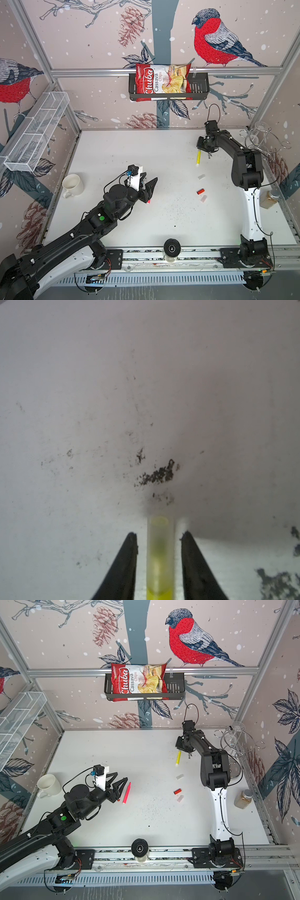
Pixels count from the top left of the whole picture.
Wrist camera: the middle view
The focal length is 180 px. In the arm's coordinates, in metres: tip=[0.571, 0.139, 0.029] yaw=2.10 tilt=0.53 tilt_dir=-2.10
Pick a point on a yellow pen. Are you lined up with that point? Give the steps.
Yellow pen: at (160, 558)
Spot straight below the gripper: (161, 538)
Error right in the image ~ -0.001 m
Error up in the image ~ -0.009 m
Image right, in the arm's axes = (cos(yaw), sin(yaw)) = (cos(2.10), sin(2.10)) = (-0.505, 0.863)
Image up, in the arm's axes = (-sin(yaw), cos(yaw)) = (-0.863, -0.505)
Move = error right * image right + error up * image up = -0.001 * (-0.505, 0.863) + (-0.009) * (-0.863, -0.505) = (0.008, 0.004) m
Target = tip + move = (0.571, 0.139) + (0.008, 0.004) = (0.579, 0.143) m
Length of the move = sqrt(0.008**2 + 0.004**2) = 0.009 m
Lined up (within 0.02 m)? 0.009 < 0.02, so yes
